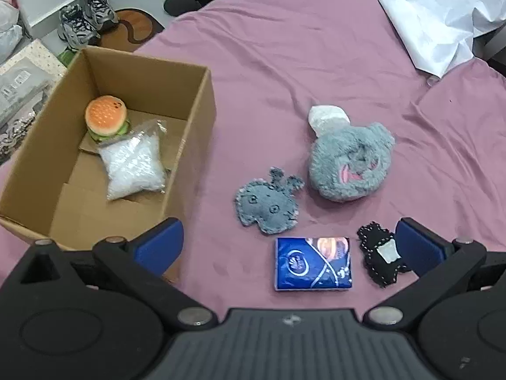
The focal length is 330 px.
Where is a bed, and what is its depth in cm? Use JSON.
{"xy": [338, 34], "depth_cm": 51.2}
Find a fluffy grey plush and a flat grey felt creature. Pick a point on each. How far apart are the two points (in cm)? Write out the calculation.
Fluffy grey plush: at (351, 161), depth ≈ 32.2 cm
Flat grey felt creature: at (267, 203), depth ≈ 31.5 cm
Offset in the image plane ≈ 9.2 cm
Depth offset = 32.2 − 31.5 = 0.7 cm
Straight-line distance = √(offset in the image plane² + depth offset²) = √(9.2² + 0.7²) = 9.2 cm
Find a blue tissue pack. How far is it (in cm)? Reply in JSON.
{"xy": [314, 263], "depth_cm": 28.5}
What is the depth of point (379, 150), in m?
0.320
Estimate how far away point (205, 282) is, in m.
0.278
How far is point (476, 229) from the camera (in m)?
0.328
